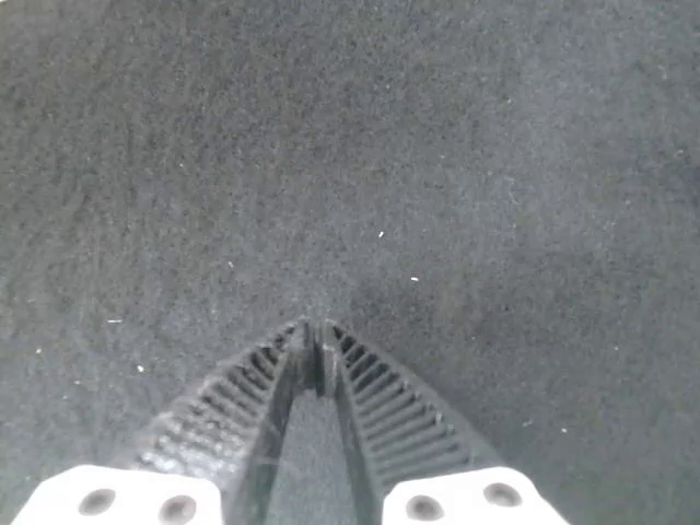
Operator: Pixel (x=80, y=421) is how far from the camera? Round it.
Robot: About 15 centimetres.
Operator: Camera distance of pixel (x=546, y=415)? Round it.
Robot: That's 15 centimetres.
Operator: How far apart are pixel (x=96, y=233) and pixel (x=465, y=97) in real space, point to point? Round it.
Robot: My estimate is 12 centimetres.
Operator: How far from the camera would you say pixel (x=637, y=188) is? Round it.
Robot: 15 centimetres from the camera.
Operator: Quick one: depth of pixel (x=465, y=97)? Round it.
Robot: About 16 centimetres.
